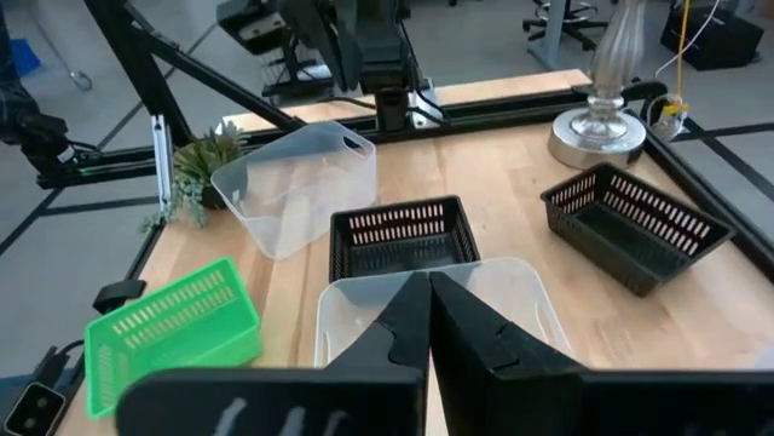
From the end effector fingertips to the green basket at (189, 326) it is 0.414 m.
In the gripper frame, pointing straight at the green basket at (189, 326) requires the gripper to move down.
